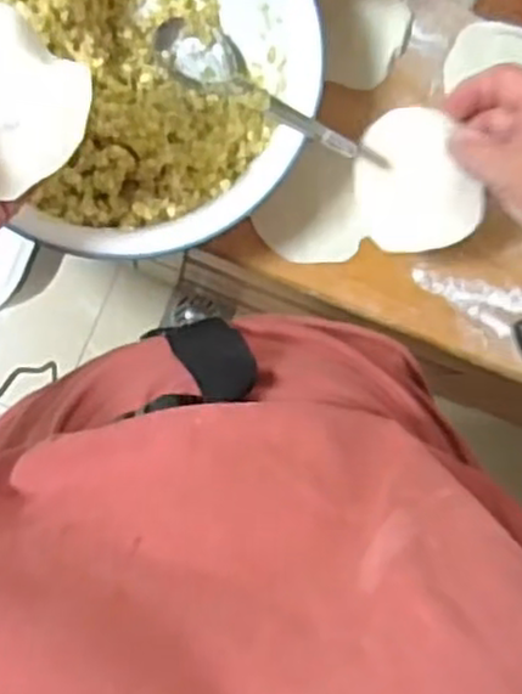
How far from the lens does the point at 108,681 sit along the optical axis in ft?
0.79

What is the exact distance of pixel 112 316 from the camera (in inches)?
51.71

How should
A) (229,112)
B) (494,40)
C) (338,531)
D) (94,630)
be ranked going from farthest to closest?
(494,40) → (229,112) → (338,531) → (94,630)

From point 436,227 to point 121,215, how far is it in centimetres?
17.6

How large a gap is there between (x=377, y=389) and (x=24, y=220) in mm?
203

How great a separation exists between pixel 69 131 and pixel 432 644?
0.26 meters

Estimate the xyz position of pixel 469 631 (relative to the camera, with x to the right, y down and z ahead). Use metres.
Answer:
(0.058, 0.080, 0.248)

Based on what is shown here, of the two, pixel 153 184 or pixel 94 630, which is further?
pixel 153 184

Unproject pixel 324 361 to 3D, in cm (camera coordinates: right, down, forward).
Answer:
(3.3, 0.7, 44.8)

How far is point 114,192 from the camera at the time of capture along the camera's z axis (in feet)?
1.56

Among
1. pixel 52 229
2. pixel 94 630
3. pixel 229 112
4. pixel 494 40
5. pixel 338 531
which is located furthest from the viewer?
pixel 494 40

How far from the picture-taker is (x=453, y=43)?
562mm

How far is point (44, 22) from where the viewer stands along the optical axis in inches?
18.54

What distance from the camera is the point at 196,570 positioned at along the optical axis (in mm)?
314

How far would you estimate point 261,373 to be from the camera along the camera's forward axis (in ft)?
1.39

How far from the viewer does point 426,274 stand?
555 mm

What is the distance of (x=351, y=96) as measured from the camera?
55.2 cm

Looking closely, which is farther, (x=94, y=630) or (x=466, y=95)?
(x=466, y=95)

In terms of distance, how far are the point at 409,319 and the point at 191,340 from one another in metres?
0.17

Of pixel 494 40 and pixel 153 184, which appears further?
pixel 494 40

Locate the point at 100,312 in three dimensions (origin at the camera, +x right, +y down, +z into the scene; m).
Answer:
(-0.243, -0.053, 1.314)

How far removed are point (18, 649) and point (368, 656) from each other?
0.321 ft

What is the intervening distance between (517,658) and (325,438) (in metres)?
0.14
